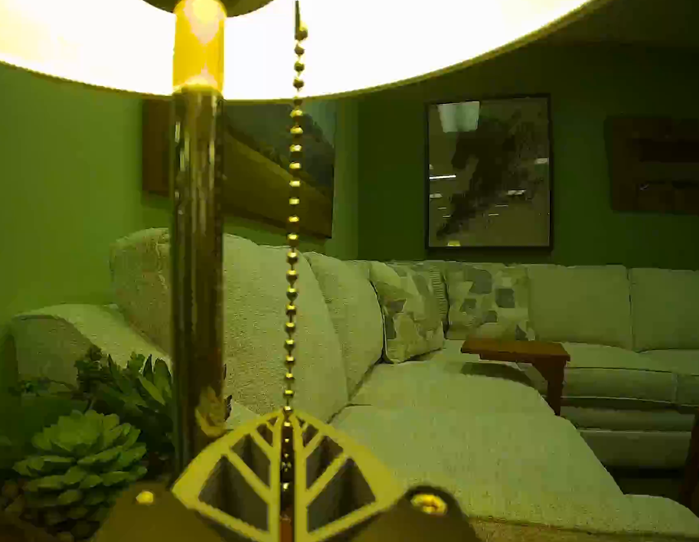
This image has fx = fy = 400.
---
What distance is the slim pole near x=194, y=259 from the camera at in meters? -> 0.08 m, roughly.
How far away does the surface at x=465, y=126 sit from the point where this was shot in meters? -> Roughly 2.69 m.
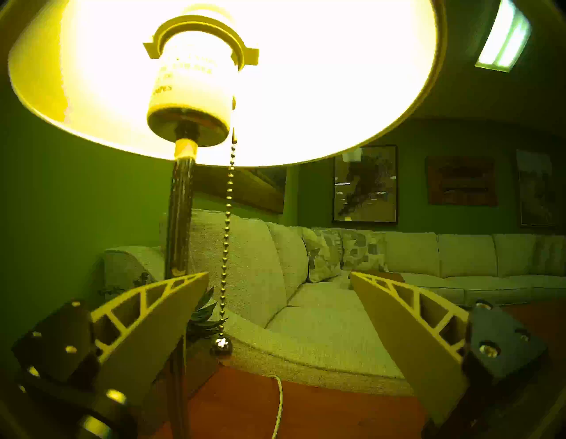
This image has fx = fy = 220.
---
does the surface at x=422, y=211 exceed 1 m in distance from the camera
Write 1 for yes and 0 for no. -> 1
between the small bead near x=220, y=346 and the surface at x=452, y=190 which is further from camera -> The surface at x=452, y=190.
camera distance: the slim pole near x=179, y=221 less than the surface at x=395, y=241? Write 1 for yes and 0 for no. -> 1
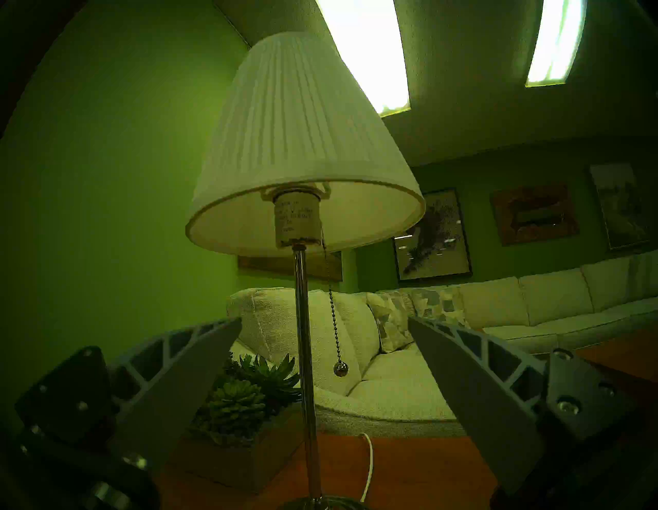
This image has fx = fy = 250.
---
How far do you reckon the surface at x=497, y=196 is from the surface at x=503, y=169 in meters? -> Around 0.34 m, point to point.
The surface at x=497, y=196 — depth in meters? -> I'd say 2.52 m.
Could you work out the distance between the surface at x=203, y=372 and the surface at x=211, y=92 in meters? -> approx 1.34 m
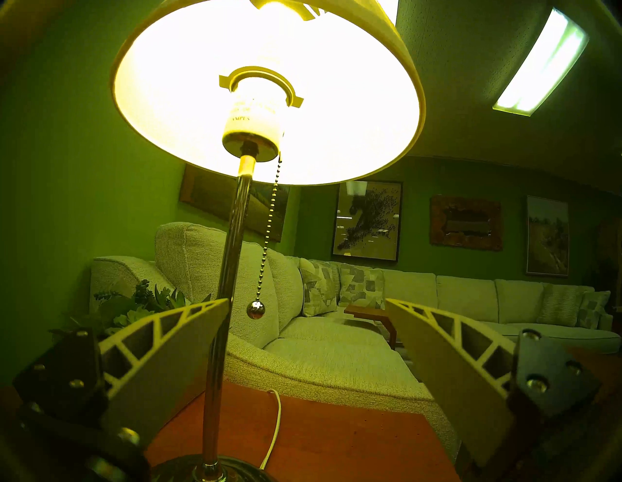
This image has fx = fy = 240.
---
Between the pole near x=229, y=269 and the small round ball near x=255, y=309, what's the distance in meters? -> Roughly 0.04 m.
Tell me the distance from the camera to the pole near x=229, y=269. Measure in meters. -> Roughly 0.16 m.
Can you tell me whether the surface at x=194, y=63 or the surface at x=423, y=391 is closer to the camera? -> The surface at x=194, y=63 is closest.
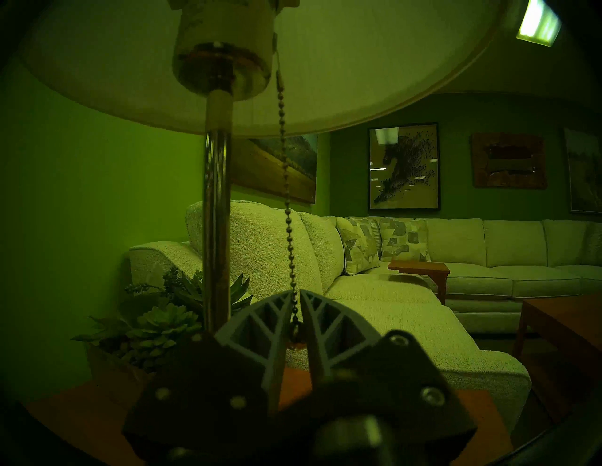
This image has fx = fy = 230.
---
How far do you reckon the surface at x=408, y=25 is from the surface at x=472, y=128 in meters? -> Estimated: 2.97 m.
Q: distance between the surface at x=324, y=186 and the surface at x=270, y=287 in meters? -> That's roughly 2.06 m.
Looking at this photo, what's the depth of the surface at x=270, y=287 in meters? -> 0.68 m, roughly.
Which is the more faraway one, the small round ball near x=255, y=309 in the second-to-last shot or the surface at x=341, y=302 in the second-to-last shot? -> It would be the surface at x=341, y=302 in the second-to-last shot.
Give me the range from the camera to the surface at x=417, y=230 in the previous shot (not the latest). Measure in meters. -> About 2.70 m.
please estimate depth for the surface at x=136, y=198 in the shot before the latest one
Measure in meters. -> Estimated at 0.72 m.
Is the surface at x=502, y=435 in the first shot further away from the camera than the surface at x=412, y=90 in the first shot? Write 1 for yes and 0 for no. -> 0
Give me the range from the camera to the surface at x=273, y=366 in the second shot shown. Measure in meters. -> I'd say 0.40 m.
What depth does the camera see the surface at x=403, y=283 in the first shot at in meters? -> I'd estimate 1.77 m.
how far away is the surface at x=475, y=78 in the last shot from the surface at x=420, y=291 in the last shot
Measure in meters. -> roughly 2.36 m
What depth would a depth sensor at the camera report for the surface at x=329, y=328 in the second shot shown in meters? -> Its depth is about 0.79 m.
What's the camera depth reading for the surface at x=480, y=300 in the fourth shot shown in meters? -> Roughly 2.21 m.
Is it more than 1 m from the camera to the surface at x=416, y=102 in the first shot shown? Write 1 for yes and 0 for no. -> 1
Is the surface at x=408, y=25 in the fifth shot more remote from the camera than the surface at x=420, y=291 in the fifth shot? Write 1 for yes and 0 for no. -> 0
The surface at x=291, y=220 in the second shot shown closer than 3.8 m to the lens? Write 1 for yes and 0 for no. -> 1
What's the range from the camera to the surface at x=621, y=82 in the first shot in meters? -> The camera is 2.42 m from the surface at x=621, y=82 in the first shot.
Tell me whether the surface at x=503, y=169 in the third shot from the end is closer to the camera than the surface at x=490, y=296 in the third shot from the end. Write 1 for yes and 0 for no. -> 0
